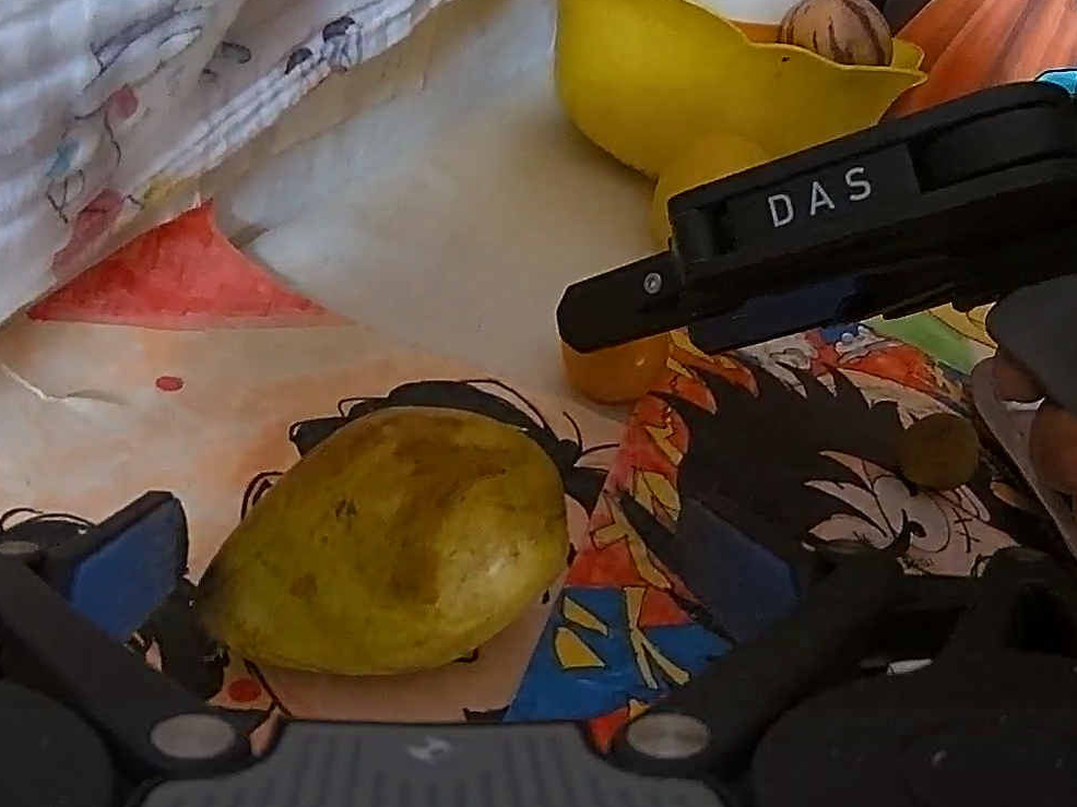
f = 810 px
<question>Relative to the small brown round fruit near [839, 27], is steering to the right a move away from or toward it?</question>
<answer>toward</answer>
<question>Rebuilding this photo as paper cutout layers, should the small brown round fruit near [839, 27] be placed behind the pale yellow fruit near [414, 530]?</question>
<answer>yes</answer>
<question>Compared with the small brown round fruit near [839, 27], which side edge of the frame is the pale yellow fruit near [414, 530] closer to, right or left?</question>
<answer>left</answer>
